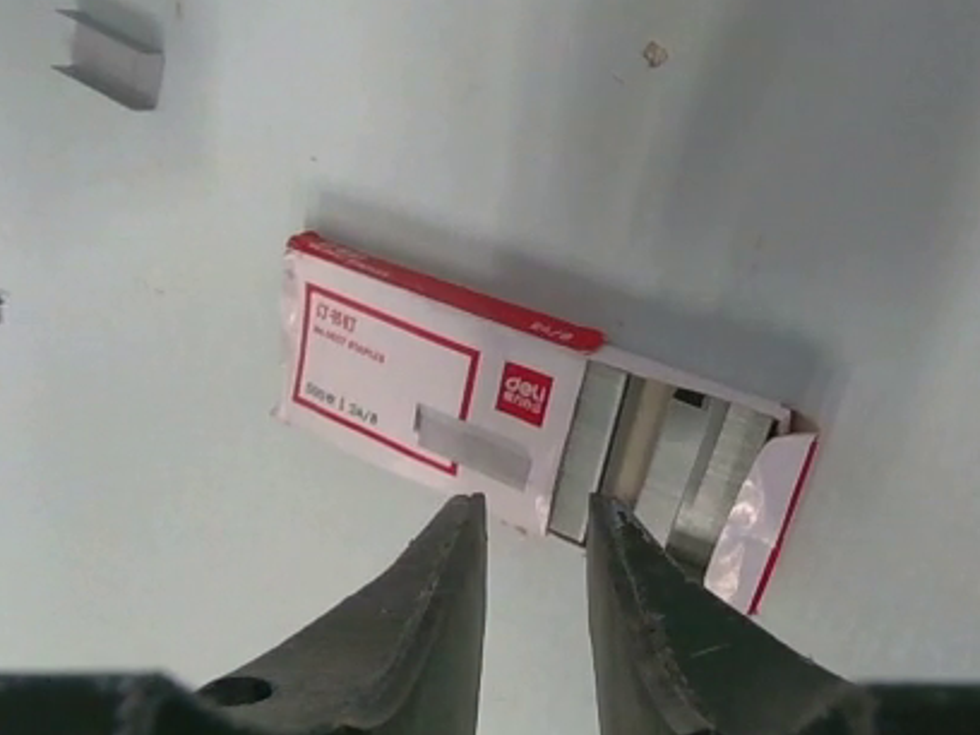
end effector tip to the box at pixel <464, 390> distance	34 millimeters
